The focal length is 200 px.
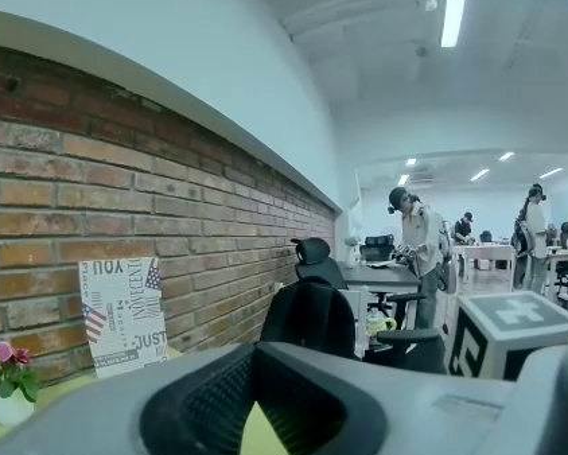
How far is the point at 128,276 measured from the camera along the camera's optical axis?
0.338 metres

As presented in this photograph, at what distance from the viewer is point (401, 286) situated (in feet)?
3.966

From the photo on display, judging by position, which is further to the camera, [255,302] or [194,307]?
[255,302]

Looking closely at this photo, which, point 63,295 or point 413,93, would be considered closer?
point 63,295

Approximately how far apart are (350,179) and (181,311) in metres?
2.750

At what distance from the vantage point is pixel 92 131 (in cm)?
32.4

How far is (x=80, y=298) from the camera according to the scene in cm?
27.6

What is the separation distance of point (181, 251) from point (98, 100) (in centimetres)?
46.7

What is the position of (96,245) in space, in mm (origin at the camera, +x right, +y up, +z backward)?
(-403, -32, -327)

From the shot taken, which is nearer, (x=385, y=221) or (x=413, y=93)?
(x=413, y=93)

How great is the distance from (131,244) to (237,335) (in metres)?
0.566

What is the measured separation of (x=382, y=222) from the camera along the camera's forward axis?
572.1 cm

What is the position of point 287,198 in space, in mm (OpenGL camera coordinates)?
(24, 191, -1345)

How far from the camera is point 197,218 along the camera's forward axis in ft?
2.030

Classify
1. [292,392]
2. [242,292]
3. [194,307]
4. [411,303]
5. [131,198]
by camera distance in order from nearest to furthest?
[292,392], [131,198], [194,307], [242,292], [411,303]

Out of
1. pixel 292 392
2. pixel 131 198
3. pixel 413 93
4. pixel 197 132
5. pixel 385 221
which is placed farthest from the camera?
pixel 385 221

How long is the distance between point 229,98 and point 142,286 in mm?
621

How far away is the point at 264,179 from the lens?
1072mm

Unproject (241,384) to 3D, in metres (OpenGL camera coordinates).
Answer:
(-0.018, -0.077, -0.082)

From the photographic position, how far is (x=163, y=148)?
0.513 m

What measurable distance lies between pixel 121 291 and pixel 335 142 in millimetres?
3099

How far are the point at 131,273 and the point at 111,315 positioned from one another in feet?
0.323

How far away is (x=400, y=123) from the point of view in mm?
2581
